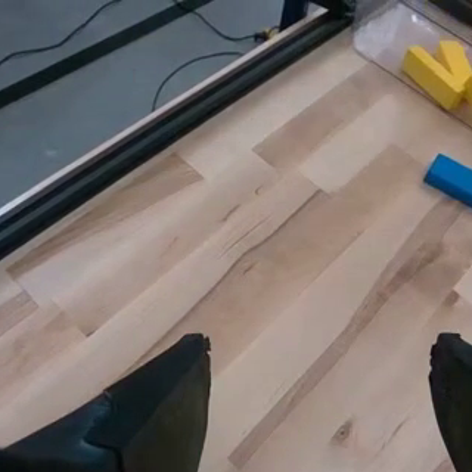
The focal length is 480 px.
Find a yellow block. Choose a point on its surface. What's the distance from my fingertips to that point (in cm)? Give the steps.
Where the fingertips would meet: pixel (322, 353), depth ≈ 11.0 cm
Yellow block: pixel (424, 68), depth ≈ 49.5 cm
Ahead = object depth - fingertip depth = 49.5 - 11.0 = 38.5 cm
Right of the fingertips ≈ 14.2 cm
Down from the fingertips ≈ -22.9 cm
Total distance = √(ahead² + right² + down²) = √(38.5² + 14.2² + (-22.9)²) = 47.0 cm
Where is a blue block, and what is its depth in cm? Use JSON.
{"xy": [453, 177], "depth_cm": 44.0}
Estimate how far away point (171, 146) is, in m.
0.438
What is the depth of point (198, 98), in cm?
45.1
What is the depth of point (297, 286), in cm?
38.6
